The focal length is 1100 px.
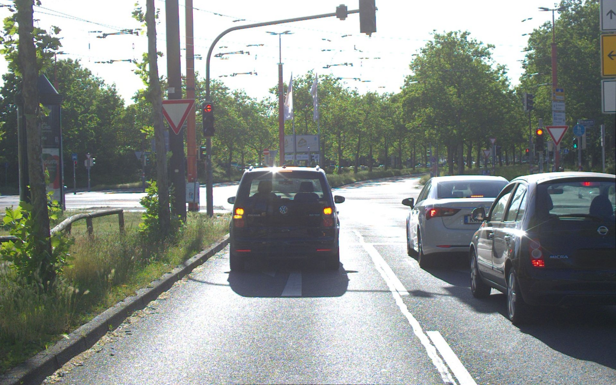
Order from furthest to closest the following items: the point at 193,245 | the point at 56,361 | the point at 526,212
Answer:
1. the point at 193,245
2. the point at 526,212
3. the point at 56,361

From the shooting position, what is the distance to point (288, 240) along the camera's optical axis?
16545 millimetres

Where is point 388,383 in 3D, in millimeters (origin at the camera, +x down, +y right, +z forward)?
(1424, 605, 8093)

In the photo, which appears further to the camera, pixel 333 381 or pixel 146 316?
pixel 146 316

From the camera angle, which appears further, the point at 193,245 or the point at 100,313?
the point at 193,245

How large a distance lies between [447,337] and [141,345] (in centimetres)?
283

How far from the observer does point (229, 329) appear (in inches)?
424

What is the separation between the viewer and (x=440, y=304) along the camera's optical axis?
12.7m

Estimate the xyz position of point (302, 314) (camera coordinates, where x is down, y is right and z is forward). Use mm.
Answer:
(1349, -37, 11854)

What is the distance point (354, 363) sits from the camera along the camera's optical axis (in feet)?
29.5

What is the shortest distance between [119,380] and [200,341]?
71.7 inches

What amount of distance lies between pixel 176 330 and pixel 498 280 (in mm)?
3774

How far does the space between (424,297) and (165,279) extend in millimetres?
3377

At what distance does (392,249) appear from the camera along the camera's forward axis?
21.9 m

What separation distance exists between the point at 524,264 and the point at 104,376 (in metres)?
4.35

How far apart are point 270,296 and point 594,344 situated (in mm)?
4770

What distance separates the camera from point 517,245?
10.9m

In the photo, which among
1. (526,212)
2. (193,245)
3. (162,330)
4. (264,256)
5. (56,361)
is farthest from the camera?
(193,245)

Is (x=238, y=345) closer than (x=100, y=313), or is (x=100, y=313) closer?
(x=238, y=345)

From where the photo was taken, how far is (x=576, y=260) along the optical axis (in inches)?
415

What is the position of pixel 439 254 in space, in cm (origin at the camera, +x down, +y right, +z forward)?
(103, 210, 1727)

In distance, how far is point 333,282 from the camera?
15.3 meters

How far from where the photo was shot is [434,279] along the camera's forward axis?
15.7 m
